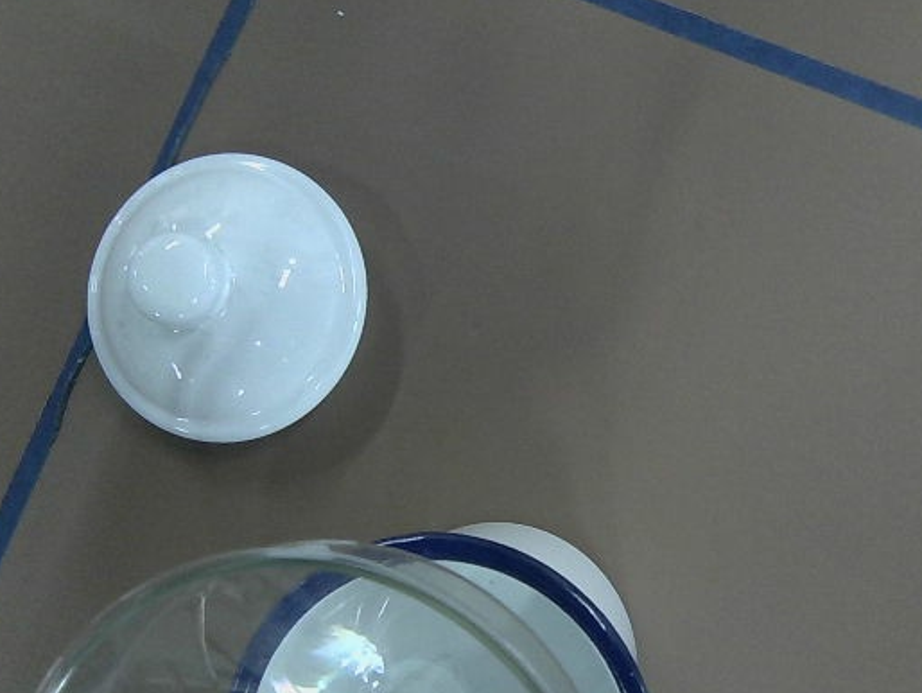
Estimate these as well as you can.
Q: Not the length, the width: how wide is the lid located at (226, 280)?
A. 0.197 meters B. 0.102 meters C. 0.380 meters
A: B
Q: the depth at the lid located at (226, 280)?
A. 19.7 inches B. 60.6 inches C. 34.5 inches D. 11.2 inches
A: D
